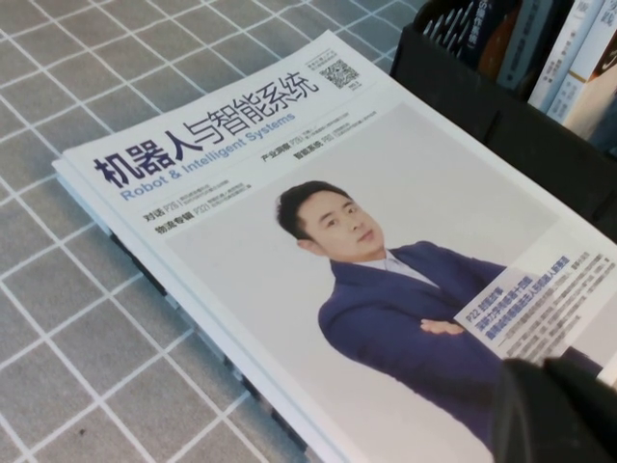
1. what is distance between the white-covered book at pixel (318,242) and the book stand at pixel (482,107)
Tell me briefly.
Looks like 0.140 m.
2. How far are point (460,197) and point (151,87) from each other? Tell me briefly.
Best guess: 0.248 m.
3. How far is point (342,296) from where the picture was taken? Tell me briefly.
The depth is 0.312 m.
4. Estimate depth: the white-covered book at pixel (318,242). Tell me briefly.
About 0.331 m from the camera.
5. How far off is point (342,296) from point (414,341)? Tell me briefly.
Around 0.044 m.
